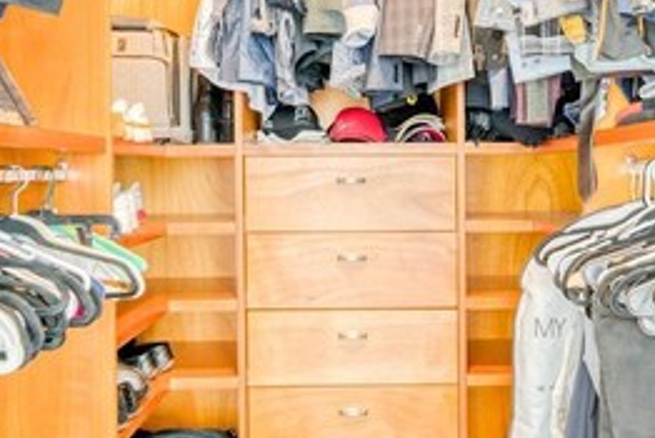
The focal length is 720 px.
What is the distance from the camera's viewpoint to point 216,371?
2.10m

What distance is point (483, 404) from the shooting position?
2.27m

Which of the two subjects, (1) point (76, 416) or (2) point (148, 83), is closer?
(1) point (76, 416)

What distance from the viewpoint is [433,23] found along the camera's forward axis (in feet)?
5.66

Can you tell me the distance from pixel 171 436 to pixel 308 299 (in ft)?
1.97

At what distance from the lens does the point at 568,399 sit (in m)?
1.12

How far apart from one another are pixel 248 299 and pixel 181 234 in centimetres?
31

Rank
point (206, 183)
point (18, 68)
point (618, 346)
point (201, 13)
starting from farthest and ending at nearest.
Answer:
1. point (206, 183)
2. point (201, 13)
3. point (18, 68)
4. point (618, 346)

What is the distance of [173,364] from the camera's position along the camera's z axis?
2177mm

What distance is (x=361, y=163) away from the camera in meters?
1.92

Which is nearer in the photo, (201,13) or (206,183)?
(201,13)

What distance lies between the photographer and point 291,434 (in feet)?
6.48

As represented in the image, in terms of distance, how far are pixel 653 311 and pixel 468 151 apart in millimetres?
1160

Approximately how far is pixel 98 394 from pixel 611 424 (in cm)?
100

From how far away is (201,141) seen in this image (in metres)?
2.07

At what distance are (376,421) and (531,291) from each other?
903 millimetres

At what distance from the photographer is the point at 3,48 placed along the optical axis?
4.85ft

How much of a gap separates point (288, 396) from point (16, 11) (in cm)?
116

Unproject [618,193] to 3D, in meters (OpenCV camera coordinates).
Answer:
(0.60, -0.05, 1.43)

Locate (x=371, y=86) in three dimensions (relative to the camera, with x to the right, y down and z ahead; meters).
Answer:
(0.12, -0.35, 1.84)

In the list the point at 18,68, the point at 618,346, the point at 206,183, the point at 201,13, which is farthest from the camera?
the point at 206,183

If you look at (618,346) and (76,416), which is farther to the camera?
(76,416)

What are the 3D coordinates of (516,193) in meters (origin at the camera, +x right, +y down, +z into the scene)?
(0.61, -0.08, 2.24)
